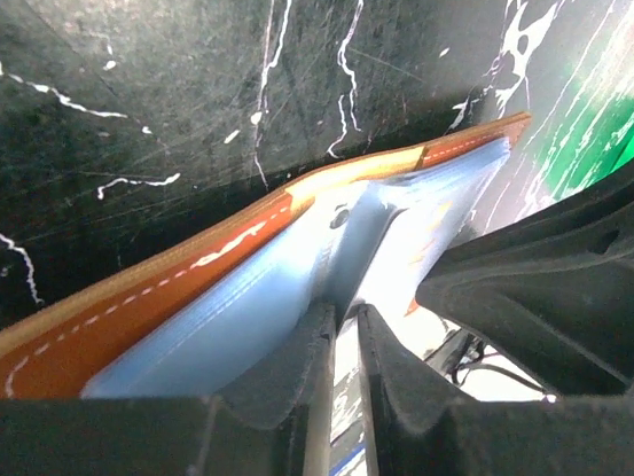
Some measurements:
Question: The card holder at (162, 304) is how far from the camera, in millimetres? Leave out the unit.
Answer: 88

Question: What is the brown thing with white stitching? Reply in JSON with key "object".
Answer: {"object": "wallet or card holder"}

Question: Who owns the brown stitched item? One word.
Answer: Unknown

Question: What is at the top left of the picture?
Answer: black marble-look surface

